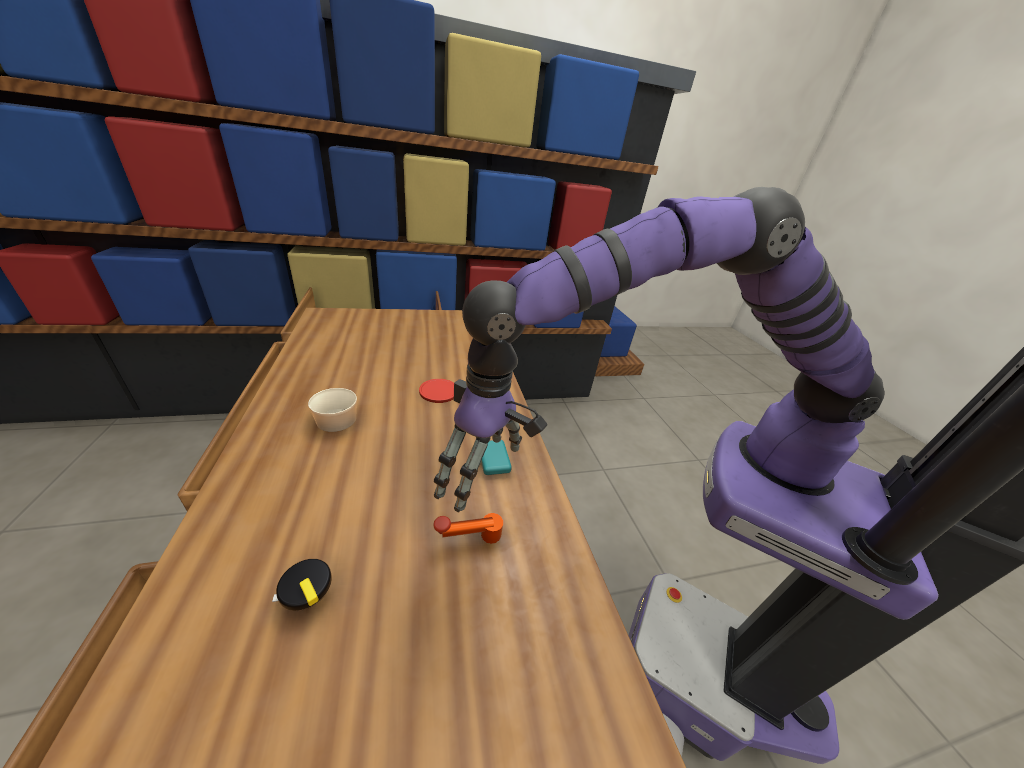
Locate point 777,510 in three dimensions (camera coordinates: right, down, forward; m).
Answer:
(0.444, 0.212, 0.608)

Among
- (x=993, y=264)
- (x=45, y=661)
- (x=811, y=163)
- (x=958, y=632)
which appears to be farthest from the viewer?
(x=811, y=163)

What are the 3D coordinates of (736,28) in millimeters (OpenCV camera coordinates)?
(1529, -2421, 2475)

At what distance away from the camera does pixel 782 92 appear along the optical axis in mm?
2766

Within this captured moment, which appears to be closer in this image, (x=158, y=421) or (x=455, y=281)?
(x=455, y=281)

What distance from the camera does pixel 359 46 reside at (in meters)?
1.200

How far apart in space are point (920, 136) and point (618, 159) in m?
2.459

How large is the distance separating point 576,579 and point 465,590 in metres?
0.180

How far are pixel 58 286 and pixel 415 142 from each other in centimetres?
145.2

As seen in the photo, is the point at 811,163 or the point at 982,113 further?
the point at 811,163

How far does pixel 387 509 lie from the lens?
0.661 metres

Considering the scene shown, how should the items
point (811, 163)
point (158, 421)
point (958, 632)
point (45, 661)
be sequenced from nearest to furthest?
point (45, 661) < point (958, 632) < point (158, 421) < point (811, 163)

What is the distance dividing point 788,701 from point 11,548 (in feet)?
8.000

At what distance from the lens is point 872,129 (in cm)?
270.1

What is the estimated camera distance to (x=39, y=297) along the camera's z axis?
137.6 cm

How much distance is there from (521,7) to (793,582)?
3.081 metres

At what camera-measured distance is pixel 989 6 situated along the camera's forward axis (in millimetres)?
2142

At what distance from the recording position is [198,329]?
157.5 cm

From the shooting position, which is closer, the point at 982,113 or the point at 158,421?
the point at 158,421

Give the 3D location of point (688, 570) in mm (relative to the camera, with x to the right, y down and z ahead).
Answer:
(725, 766, 1492)

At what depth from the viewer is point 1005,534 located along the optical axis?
53.1cm

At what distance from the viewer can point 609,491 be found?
1.799 meters

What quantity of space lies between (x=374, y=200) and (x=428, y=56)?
0.514 metres
